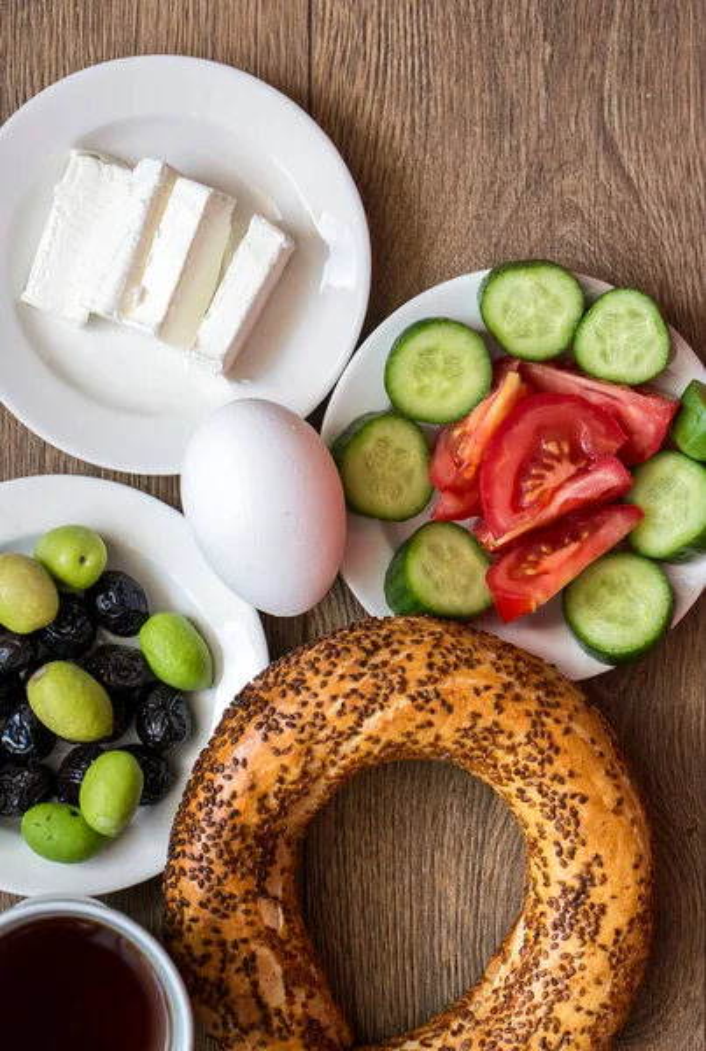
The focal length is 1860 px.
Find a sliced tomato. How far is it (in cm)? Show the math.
Location: (566, 501)
Opposite edges: (484, 545), (626, 468)
Apparent size = √((626 − 484)² + (545 − 468)²) = 162 px
Real size ≈ 4.3 cm
Depth = focal length × real size ÷ apparent size = 1860 × 4.3 ÷ 162 = 49.4 cm
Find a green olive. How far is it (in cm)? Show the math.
Location: (60, 832)
Opposite edges: (23, 817), (98, 850)
Apparent size = √((98 − 23)² + (850 − 817)²) = 82 px
Real size ≈ 2.2 cm
Depth = focal length × real size ÷ apparent size = 1860 × 2.2 ÷ 82 = 49.9 cm
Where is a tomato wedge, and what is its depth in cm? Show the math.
Location: (556, 557)
Opposite edges: (494, 599), (633, 507)
Apparent size = √((633 − 494)² + (599 − 507)²) = 167 px
Real size ≈ 4.5 cm
Depth = focal length × real size ÷ apparent size = 1860 × 4.5 ÷ 167 = 50.1 cm
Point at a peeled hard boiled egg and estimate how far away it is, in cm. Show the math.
Location: (265, 505)
Opposite edges: (232, 402), (300, 612)
Apparent size = √((300 − 232)² + (612 − 402)²) = 221 px
Real size ≈ 5.7 cm
Depth = focal length × real size ÷ apparent size = 1860 × 5.7 ÷ 221 = 48.0 cm
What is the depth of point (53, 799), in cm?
51.1
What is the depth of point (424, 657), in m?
0.483
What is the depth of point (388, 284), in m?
0.522
